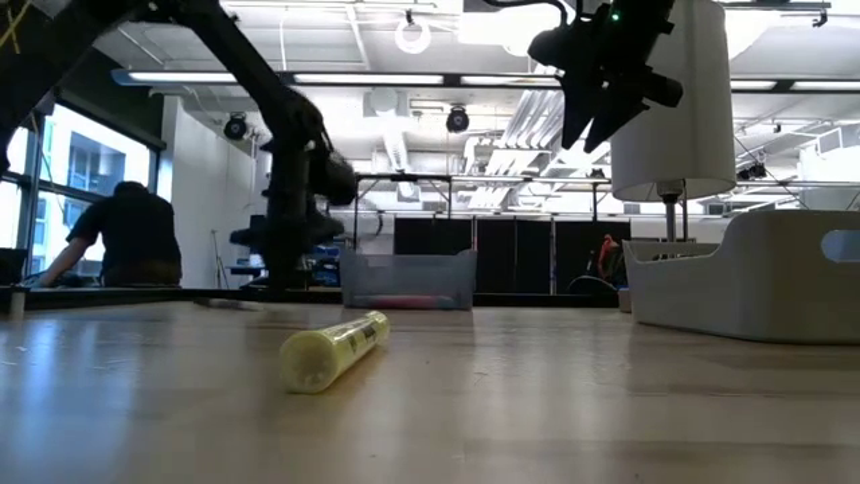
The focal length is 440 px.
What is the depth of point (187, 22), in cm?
55.4
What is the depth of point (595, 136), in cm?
49.7
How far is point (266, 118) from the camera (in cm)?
63.9
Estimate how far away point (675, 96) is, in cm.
48.0
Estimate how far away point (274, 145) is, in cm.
61.5
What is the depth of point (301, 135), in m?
0.63
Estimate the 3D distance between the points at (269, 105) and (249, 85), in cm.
3.6
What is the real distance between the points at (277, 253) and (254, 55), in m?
0.27
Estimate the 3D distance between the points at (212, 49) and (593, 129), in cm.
49.4
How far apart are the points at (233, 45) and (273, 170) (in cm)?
16.7
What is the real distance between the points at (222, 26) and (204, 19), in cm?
2.1
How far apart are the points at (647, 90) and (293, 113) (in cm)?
45.6
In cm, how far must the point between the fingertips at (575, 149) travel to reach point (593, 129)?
3.1
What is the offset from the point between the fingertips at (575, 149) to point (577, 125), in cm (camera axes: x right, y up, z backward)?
-1.0, 1.9, 3.4
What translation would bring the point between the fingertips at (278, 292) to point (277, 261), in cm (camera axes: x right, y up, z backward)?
0.3, 4.3, 1.4
